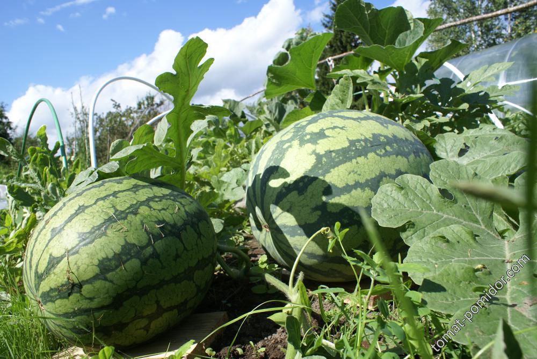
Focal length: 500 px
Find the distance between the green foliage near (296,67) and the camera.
Its depth is about 0.95m.
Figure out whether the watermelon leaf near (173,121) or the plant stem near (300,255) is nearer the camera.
Looks like the plant stem.
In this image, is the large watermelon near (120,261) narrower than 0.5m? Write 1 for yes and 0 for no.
1
